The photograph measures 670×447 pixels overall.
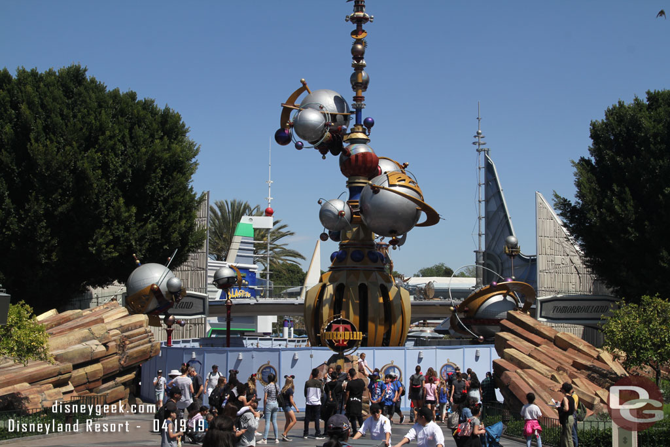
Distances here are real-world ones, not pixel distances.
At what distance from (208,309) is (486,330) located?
17471 mm

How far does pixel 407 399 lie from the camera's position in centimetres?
2120

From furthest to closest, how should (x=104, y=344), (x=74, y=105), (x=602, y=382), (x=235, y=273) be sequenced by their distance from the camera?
(x=74, y=105) → (x=235, y=273) → (x=104, y=344) → (x=602, y=382)

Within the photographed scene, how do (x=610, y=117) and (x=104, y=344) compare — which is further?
(x=610, y=117)

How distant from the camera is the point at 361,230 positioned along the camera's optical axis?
2328cm

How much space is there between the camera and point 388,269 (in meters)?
24.8

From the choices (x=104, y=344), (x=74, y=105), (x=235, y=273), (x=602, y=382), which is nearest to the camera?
(x=602, y=382)

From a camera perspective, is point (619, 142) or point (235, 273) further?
point (619, 142)

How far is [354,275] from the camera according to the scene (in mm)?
22750

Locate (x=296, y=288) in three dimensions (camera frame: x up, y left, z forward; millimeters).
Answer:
(-4197, 2497, 46312)

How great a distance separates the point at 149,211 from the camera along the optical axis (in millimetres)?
32906

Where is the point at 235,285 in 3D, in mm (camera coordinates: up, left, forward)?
(-2373, 3850, 27859)

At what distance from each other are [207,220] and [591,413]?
87.3 ft

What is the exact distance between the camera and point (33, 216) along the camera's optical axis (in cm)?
2948

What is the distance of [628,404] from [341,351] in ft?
29.3

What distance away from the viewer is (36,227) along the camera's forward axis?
2959 centimetres

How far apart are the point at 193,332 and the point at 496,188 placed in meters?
25.2

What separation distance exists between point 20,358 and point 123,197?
1624 cm

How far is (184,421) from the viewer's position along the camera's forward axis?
48.7 ft

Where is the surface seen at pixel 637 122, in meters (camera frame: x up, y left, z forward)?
(4.41, -13.26, 31.62)

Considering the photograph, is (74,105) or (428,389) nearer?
(428,389)

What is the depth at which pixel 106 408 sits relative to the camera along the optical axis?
19672 mm

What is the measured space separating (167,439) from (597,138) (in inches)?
1090
